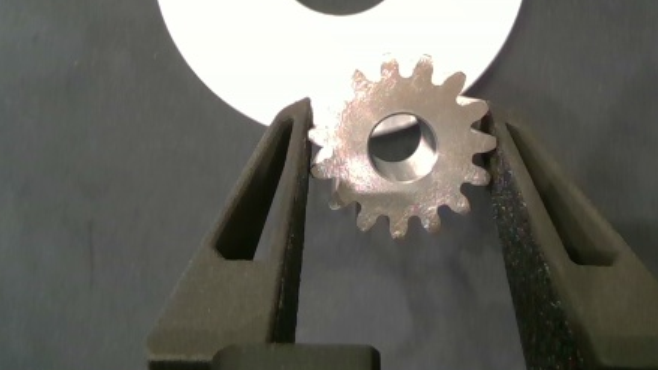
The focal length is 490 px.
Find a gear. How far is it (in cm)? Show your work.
Pixel: (400, 190)
Edge pixels: (358, 211), (462, 75)
Apparent span = √((462 − 358)² + (211 − 75)²) = 171 px
Physical span ≈ 3.7 cm
Distance from the camera = focal length × physical span ÷ apparent span = 490 × 3.7 ÷ 171 = 10.6 cm
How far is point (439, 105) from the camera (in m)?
0.11
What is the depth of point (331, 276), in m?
0.18
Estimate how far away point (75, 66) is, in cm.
18.6
